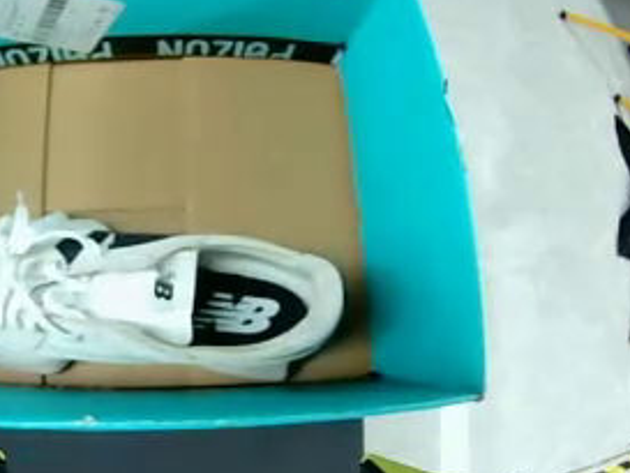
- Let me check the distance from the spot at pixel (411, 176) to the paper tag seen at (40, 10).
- It comes to 28.6 centimetres.
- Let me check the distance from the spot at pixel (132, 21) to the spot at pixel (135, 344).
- It comes to 24.6 centimetres.
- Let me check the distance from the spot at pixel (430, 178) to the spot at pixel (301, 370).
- It comes to 17.0 centimetres.
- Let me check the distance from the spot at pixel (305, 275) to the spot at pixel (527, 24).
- It comes to 187.6 centimetres.
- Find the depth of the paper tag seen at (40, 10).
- Its depth is about 28.9 centimetres.
